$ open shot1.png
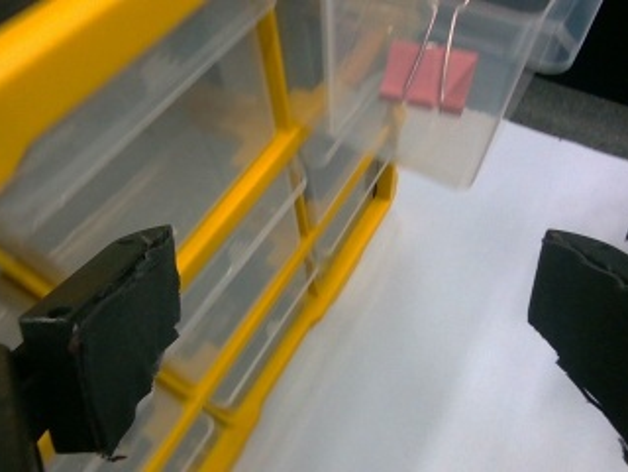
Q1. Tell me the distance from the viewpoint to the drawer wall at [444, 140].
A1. It's 16.7 cm away.

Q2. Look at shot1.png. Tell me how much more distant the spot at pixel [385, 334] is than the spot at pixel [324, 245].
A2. by 6.6 cm

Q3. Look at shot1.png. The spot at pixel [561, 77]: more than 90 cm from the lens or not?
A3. yes

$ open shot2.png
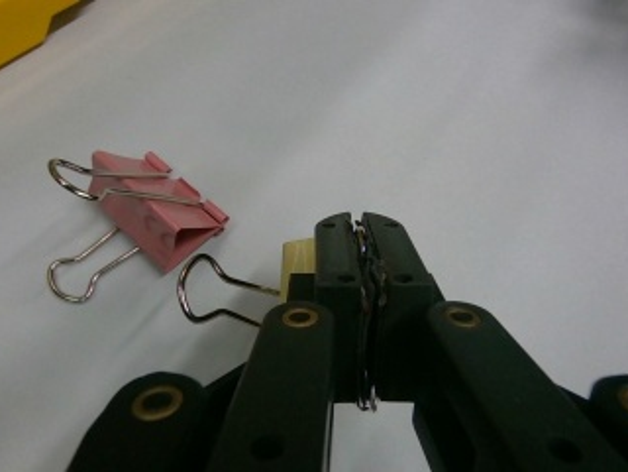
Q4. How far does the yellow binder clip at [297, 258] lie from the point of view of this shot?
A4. About 11.0 cm from the camera.

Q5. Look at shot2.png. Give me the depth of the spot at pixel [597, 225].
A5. Estimated at 17.9 cm.

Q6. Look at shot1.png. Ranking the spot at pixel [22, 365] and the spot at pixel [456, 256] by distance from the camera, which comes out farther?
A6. The spot at pixel [456, 256], it's more distant.

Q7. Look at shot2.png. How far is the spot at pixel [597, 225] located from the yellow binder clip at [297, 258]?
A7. Estimated: 14.3 cm.

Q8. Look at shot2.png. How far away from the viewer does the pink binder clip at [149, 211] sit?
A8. Close to 13.3 cm.

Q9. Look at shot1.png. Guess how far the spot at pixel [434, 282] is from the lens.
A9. Close to 39.6 cm.

